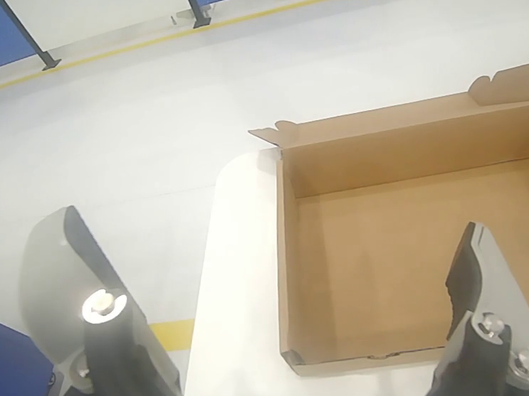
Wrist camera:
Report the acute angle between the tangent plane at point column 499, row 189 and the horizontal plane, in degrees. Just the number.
0
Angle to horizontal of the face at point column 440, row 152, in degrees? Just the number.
75
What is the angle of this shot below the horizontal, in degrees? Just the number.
45
